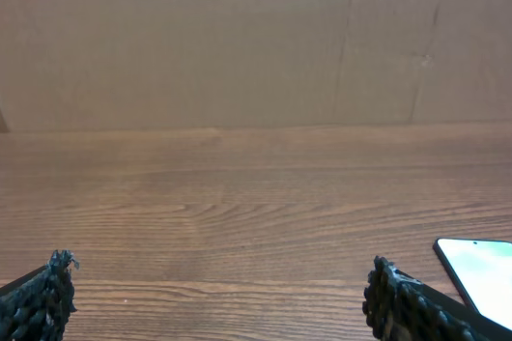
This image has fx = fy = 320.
lateral offset of the phone from the gripper fingers, in cm? Digits only. Positive means right.
Answer: +25.1
How far must you still advance to be level with the phone, in cm? Digits only.
Answer: 15.3
